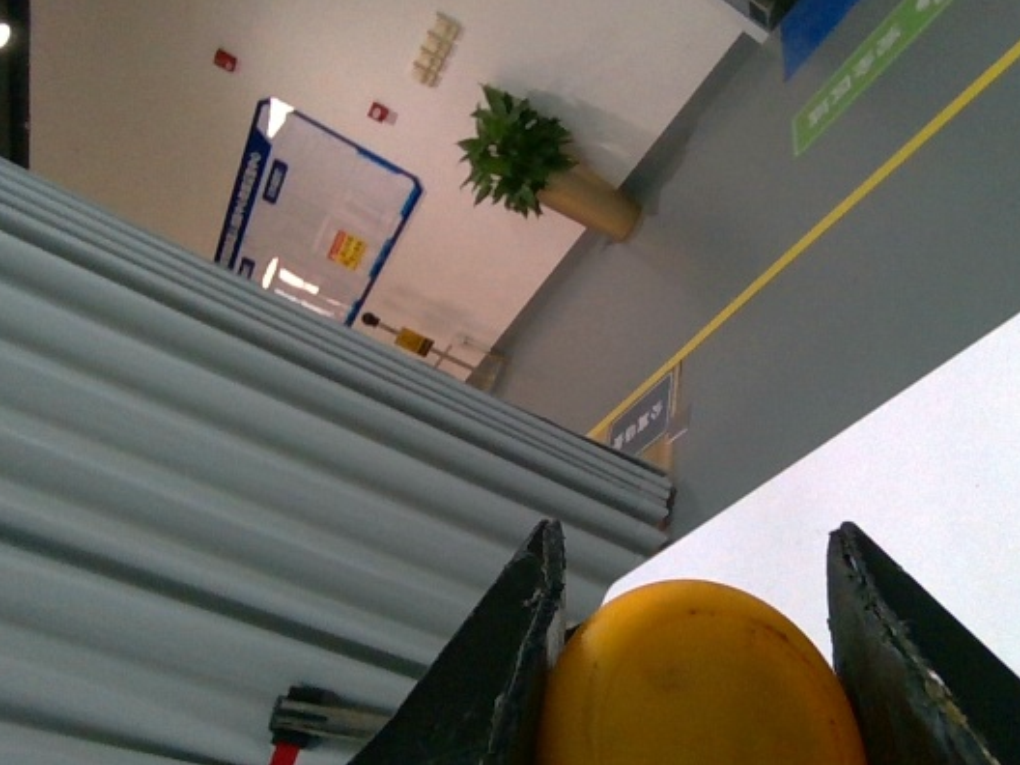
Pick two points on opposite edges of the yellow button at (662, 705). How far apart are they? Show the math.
Physical span: about 3.3 cm
Endpoints: (545, 705), (849, 705)
Span in the image = 849 - 545 = 304 px
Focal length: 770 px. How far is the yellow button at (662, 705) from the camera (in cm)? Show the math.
Distance = focal length * physical span / span in the image = 770 * 3.3 / 304 = 8.4 cm
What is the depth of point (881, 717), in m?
0.079
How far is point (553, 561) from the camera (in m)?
0.090
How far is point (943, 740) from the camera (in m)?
0.067
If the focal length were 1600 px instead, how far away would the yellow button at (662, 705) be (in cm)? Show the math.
Distance = focal length * physical span / span in the image = 1600 * 3.3 / 304 = 17.4 cm
